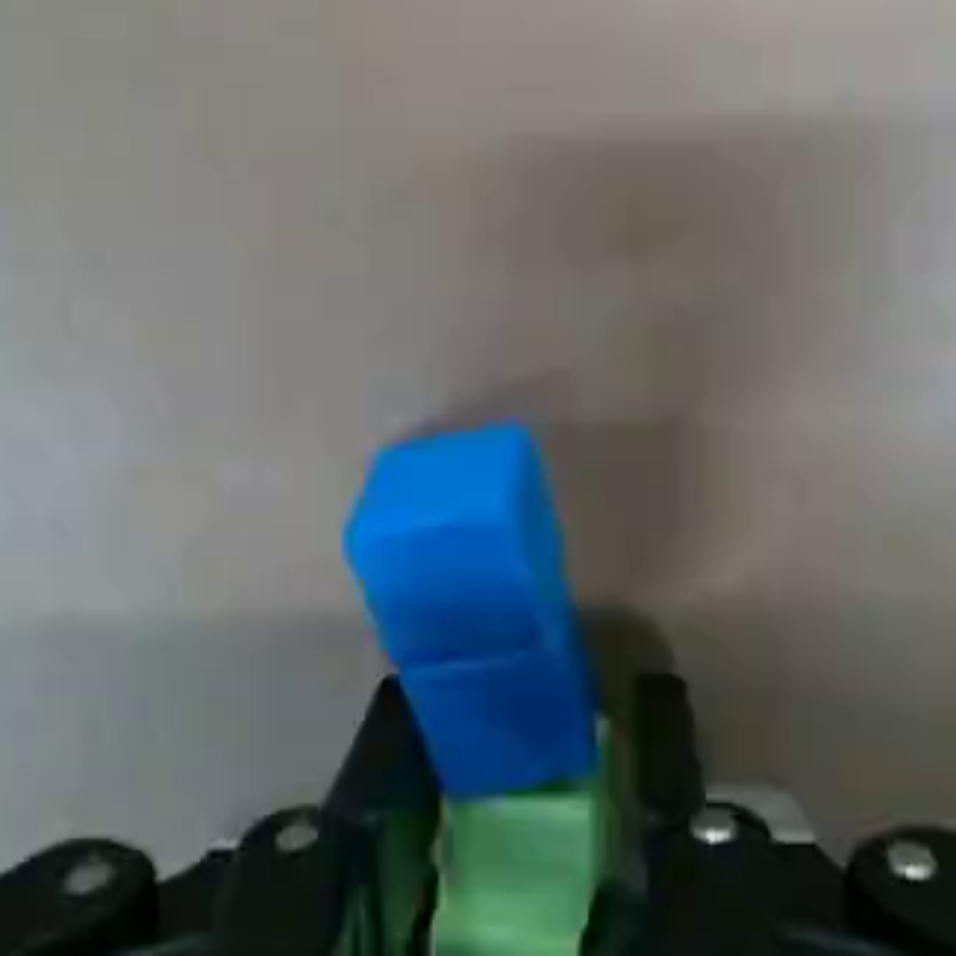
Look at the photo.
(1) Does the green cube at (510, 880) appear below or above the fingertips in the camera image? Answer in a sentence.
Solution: The green cube at (510, 880) appears below the fingertips in the camera image.
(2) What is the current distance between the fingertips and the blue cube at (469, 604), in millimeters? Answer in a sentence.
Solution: From the fingertips, the distance to the blue cube at (469, 604) comes to 44 millimeters.
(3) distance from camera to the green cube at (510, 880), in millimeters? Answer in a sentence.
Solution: The camera's distance to the green cube at (510, 880) comes out to 126 millimeters.
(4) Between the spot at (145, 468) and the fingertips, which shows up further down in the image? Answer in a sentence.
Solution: In the image, the fingertips appear further down.
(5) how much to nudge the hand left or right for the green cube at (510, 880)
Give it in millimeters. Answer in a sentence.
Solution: To line the gripper up with the green cube at (510, 880), it needs to move 2 millimeters left.
